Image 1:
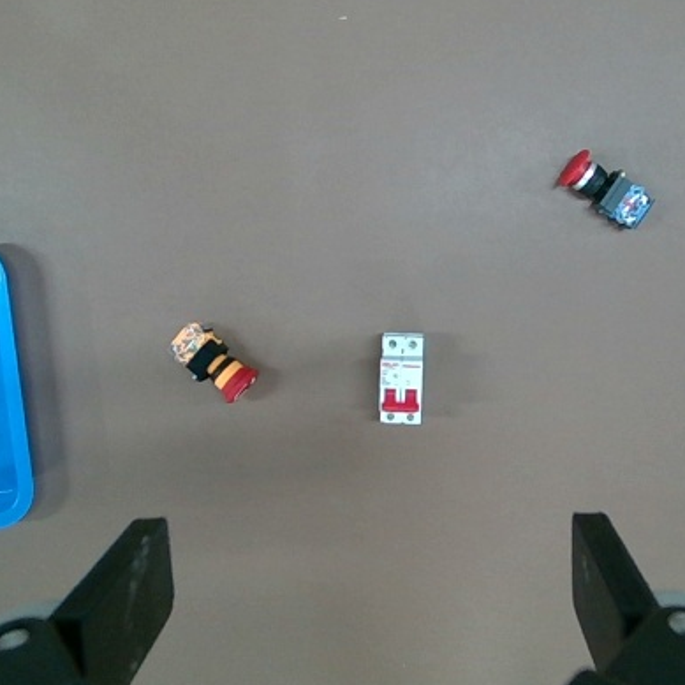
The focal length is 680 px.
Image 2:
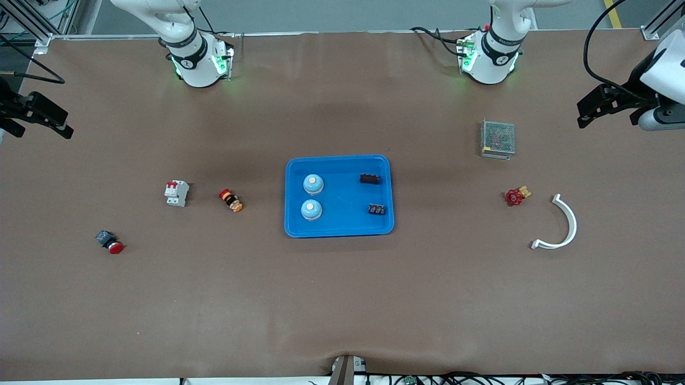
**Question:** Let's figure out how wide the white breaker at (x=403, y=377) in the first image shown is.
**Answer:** 0.037 m

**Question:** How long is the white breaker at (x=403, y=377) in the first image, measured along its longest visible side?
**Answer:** 0.077 m

